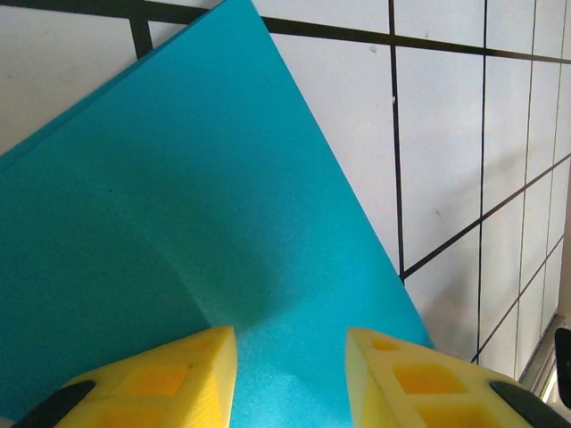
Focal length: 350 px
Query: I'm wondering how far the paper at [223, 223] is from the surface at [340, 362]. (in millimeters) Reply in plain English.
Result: In the real scene, the surface at [340, 362] and the paper at [223, 223] are separated by 74 millimeters, point to point.
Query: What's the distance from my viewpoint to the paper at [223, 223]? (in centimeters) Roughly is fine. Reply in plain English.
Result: Relative to the camera, the paper at [223, 223] sits at a depth of 9 centimeters.
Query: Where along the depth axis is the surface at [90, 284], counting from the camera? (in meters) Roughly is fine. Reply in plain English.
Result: Seen from the camera, the surface at [90, 284] lies at a depth of 0.07 meters.
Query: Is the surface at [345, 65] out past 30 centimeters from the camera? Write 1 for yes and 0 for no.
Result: 0
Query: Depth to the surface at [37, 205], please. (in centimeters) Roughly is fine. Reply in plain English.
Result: The surface at [37, 205] is at a depth of 6 centimeters.
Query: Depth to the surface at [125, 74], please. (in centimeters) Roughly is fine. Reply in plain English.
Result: From where the picture was taken, the surface at [125, 74] is about 7 centimeters away.
